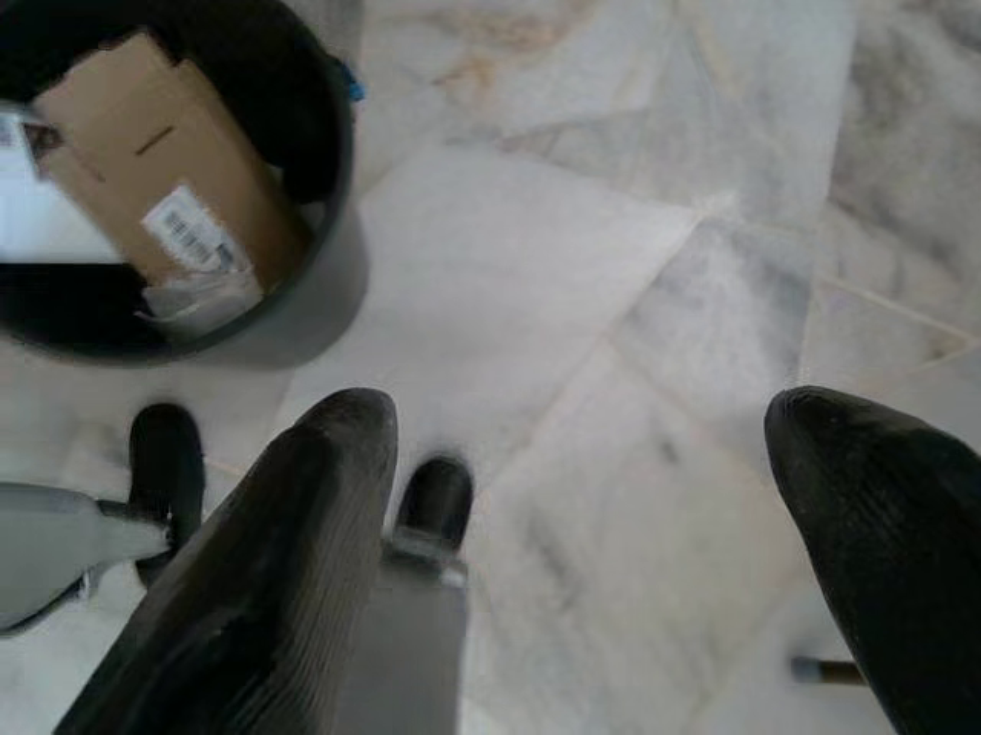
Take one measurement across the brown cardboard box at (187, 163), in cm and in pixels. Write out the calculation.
Physical size ≈ 14.4 cm
Edge pixels: (108, 233), (235, 123)
Size in pixels = sqrt((235 - 108)^2 + (233 - 123)^2) = 168 px
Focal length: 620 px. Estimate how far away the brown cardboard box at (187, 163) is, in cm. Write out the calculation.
Depth = focal length * physical size / size in pixels = 620 * 14.4 / 168 = 53.1 cm
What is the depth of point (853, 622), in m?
0.077
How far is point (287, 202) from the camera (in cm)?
61.1
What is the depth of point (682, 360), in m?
0.706
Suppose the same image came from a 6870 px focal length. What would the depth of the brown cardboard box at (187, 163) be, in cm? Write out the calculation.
Depth = focal length * physical size / size in pixels = 6870 * 14.4 / 168 = 588.9 cm
